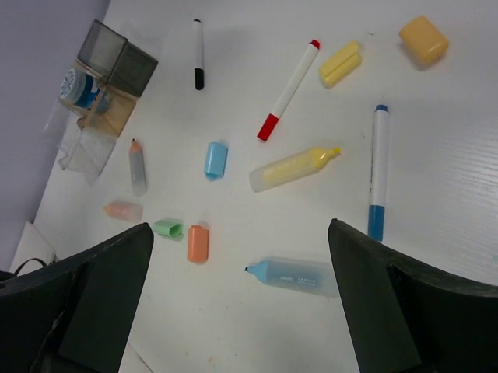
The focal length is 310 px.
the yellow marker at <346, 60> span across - 2.3 cm
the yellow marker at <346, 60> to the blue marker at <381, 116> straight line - 6.9 cm
